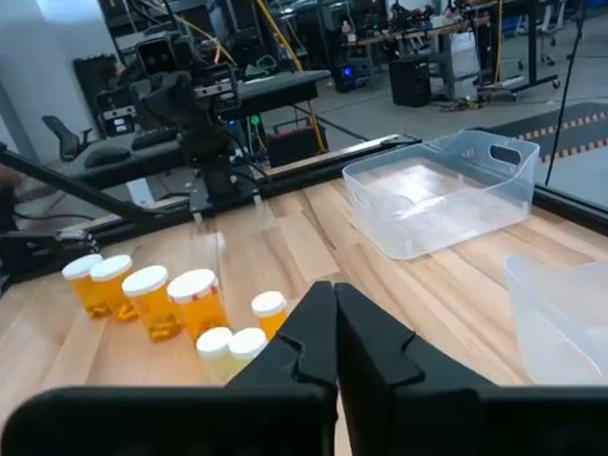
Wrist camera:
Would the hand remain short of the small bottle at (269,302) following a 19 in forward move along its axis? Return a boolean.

false

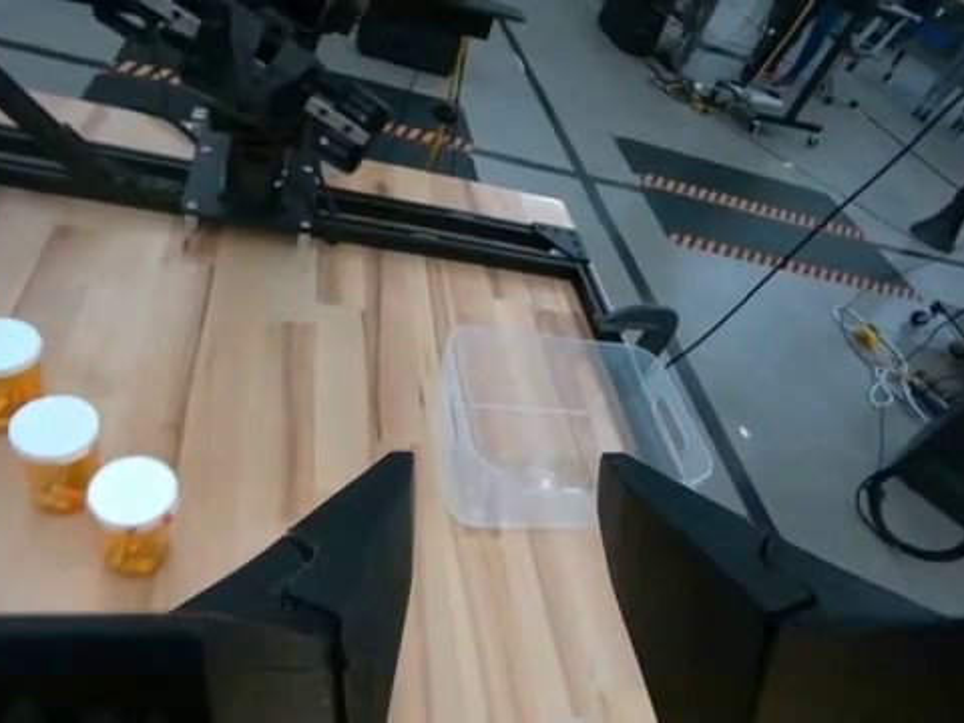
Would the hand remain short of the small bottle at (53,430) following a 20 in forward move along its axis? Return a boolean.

false

